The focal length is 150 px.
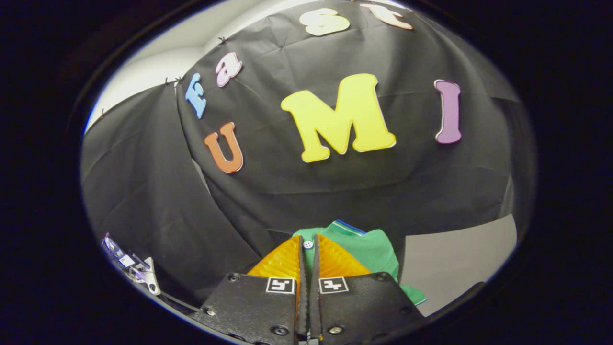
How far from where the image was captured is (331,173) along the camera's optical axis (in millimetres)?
626

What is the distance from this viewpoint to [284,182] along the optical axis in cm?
73.0

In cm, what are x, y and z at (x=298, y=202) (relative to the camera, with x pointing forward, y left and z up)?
(76.9, 6.5, -16.6)

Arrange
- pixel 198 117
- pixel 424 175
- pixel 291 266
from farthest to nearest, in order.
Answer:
pixel 198 117
pixel 424 175
pixel 291 266

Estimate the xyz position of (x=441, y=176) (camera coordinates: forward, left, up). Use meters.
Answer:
(0.459, -0.537, -0.009)

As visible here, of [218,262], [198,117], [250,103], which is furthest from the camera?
[218,262]

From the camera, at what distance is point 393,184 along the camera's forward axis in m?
0.560

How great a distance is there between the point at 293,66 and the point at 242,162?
0.588 meters

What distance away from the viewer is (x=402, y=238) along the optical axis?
0.690m

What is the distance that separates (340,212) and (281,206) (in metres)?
0.320

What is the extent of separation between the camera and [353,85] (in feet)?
1.366

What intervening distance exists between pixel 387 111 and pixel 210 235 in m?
1.319

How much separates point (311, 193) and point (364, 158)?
30.4 cm

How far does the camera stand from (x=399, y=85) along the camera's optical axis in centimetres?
36.0

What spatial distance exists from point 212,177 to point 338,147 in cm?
85.1

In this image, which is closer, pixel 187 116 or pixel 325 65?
pixel 325 65

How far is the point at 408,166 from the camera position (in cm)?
50.2

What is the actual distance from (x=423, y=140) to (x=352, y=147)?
10.92 inches

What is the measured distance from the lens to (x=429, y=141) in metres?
0.420

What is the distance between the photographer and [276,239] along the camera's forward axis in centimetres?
106.1

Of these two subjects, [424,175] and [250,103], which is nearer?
[424,175]

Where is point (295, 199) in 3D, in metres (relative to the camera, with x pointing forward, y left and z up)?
(0.761, 0.076, -0.142)

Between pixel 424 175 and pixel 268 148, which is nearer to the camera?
pixel 424 175
